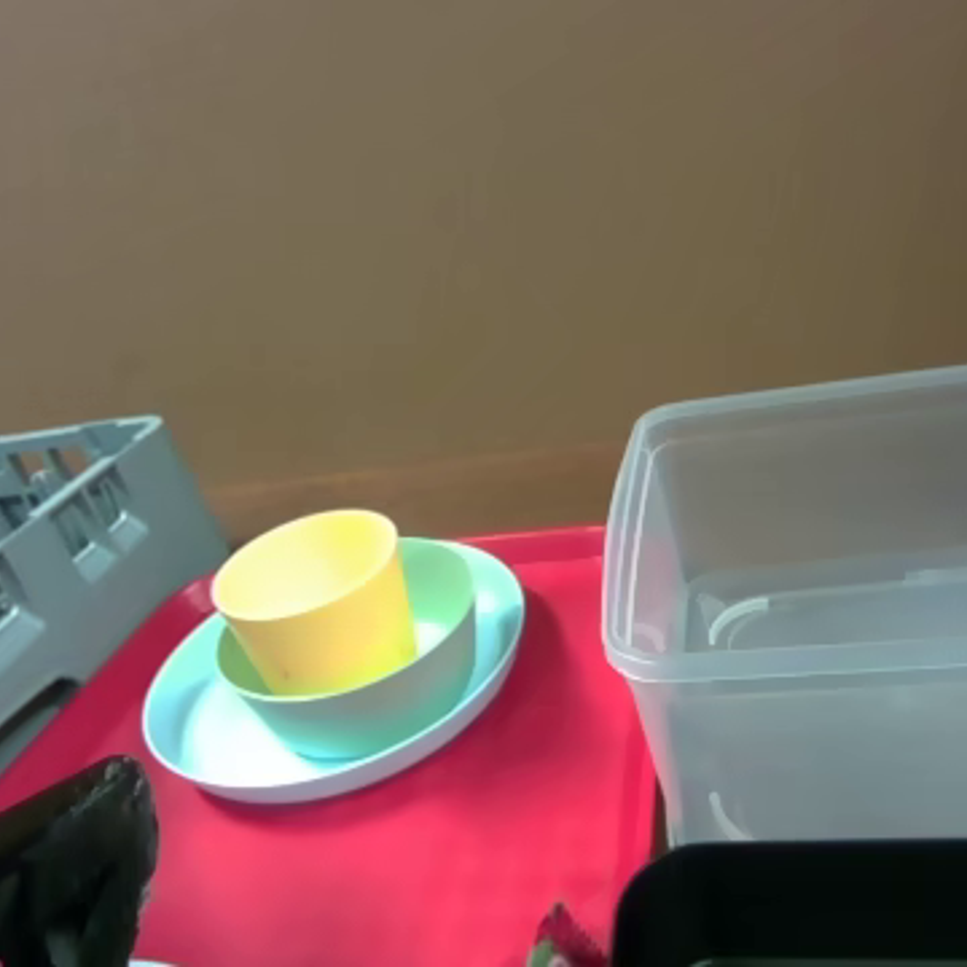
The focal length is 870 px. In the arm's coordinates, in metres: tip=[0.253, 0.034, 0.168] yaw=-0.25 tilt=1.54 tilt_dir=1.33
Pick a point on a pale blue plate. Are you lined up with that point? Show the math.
Pale blue plate: at (213, 742)
Spot straight below the gripper: below the image
Error right in the image ≈ -0.203 m
Error up in the image ≈ 0.230 m
Image right, in the arm's axes = (cos(yaw), sin(yaw)) = (cos(-0.25), sin(-0.25)) = (0.969, -0.247)
Image up, in the arm's axes = (-sin(yaw), cos(yaw)) = (0.247, 0.969)
Move = error right * image right + error up * image up = -0.203 * (0.969, -0.247) + 0.230 * (0.247, 0.969) = (-0.140, 0.273) m
Goal = tip + move = (0.253, 0.034) + (-0.140, 0.273) = (0.113, 0.307) m
Length of the move = sqrt((-0.140)^2 + 0.273^2) = 0.307 m
Lined up (within 0.02 m)? 0.307 >= 0.02, so no
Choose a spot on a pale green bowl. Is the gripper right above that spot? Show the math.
Pale green bowl: at (350, 723)
Spot straight below the gripper: below the image
Error right in the image ≈ -0.120 m
Error up in the image ≈ 0.195 m
Image right, in the arm's axes = (cos(yaw), sin(yaw)) = (cos(-0.25), sin(-0.25)) = (0.969, -0.247)
Image up, in the arm's axes = (-sin(yaw), cos(yaw)) = (0.247, 0.969)
Move = error right * image right + error up * image up = -0.120 * (0.969, -0.247) + 0.195 * (0.247, 0.969) = (-0.068, 0.219) m
Goal = tip + move = (0.253, 0.034) + (-0.068, 0.219) = (0.185, 0.253) m
Length of the move = sqrt((-0.068)^2 + 0.219^2) = 0.229 m
Lined up (within 0.02 m)? 0.229 >= 0.02, so no
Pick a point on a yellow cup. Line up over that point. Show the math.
Yellow cup: at (307, 589)
Spot straight below the gripper: below the image
Error right in the image ≈ -0.129 m
Error up in the image ≈ 0.221 m
Image right, in the arm's axes = (cos(yaw), sin(yaw)) = (cos(-0.25), sin(-0.25)) = (0.969, -0.247)
Image up, in the arm's axes = (-sin(yaw), cos(yaw)) = (0.247, 0.969)
Move = error right * image right + error up * image up = -0.129 * (0.969, -0.247) + 0.221 * (0.247, 0.969) = (-0.070, 0.246) m
Goal = tip + move = (0.253, 0.034) + (-0.070, 0.246) = (0.183, 0.280) m
Length of the move = sqrt((-0.070)^2 + 0.246^2) = 0.256 m
Lined up to begin with (within 0.02 m)? 0.256 >= 0.02, so no
